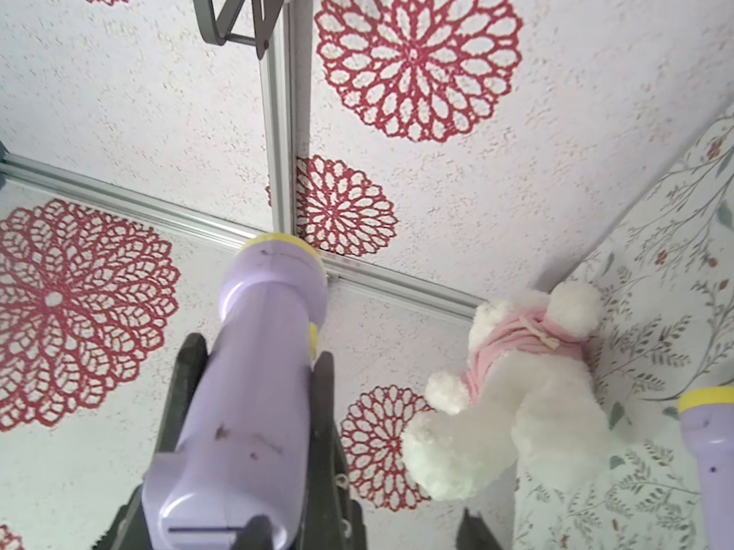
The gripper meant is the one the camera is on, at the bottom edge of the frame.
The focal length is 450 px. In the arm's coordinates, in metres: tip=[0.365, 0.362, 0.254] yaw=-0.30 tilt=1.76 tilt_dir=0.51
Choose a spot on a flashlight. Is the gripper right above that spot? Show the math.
Flashlight: pixel (244, 396)
Spot straight below the gripper: (367, 544)
Offset right in the image ≈ 0.020 m, ignoring height (the point only appears left of the landing spot because of the viewpoint)
Offset up in the image ≈ 0.016 m
Image right, in the arm's axes = (cos(yaw), sin(yaw)) = (cos(-0.30), sin(-0.30)) = (0.955, -0.296)
Image up, in the arm's axes = (-sin(yaw), cos(yaw)) = (0.296, 0.955)
Move = offset right × image right + offset up × image up = 0.020 × (0.955, -0.296) + 0.016 × (0.296, 0.955) = (0.024, 0.009) m
Target = tip + move = (0.365, 0.362) + (0.024, 0.009) = (0.389, 0.371) m
Distance to move = √(0.024² + 0.009²) = 0.026 m
Lined up (within 0.02 m)? 0.026 ≥ 0.02, so no
